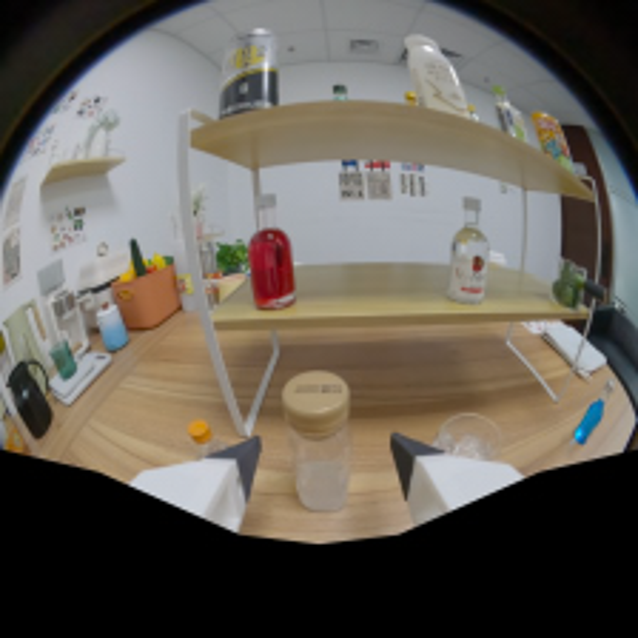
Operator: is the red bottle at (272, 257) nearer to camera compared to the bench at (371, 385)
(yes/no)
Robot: yes
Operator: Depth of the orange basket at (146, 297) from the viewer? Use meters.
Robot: Around 0.541 meters.
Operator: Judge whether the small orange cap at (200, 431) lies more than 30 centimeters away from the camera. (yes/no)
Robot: no
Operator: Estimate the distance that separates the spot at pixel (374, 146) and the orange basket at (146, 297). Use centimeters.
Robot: I'd say 62.2 centimeters.
